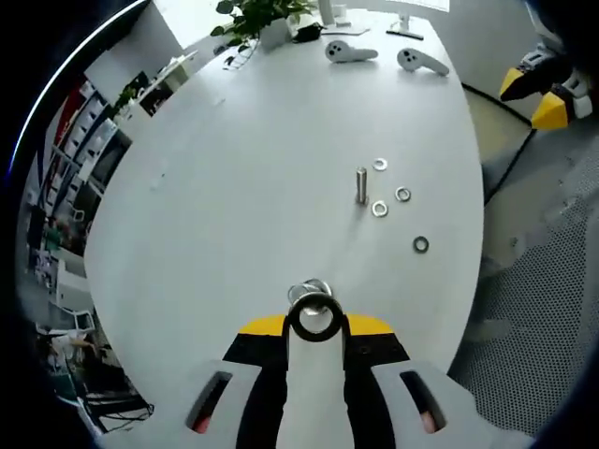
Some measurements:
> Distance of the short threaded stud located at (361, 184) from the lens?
about 0.183 metres
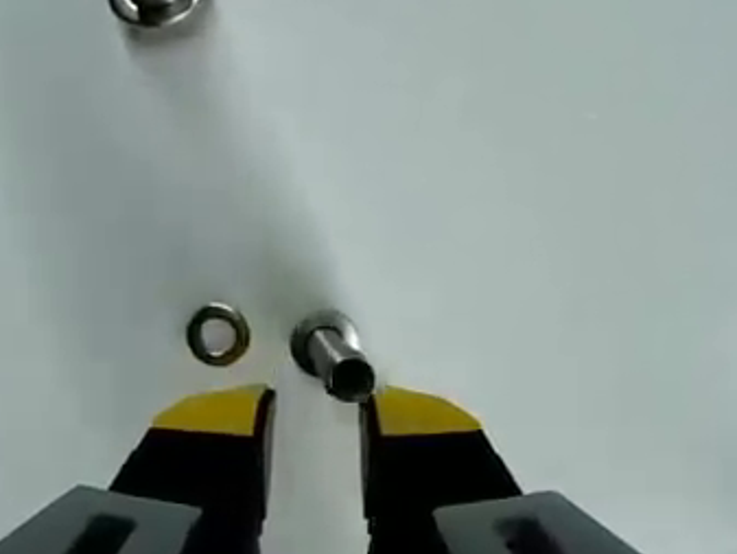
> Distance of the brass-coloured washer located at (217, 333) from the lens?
about 0.132 metres
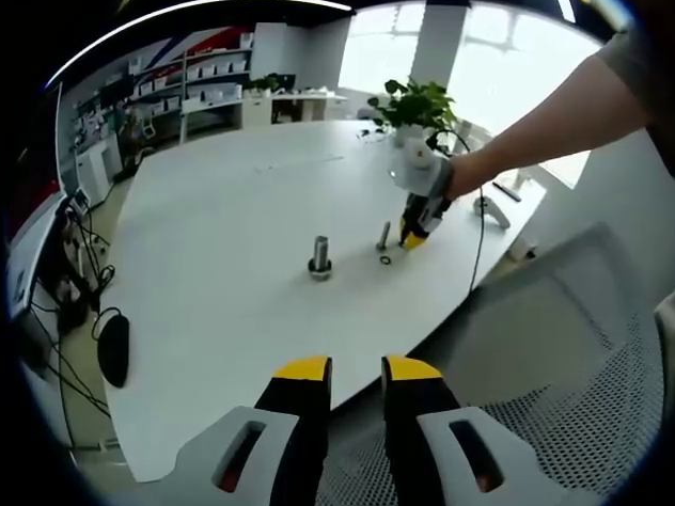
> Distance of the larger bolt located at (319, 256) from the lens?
about 0.307 metres
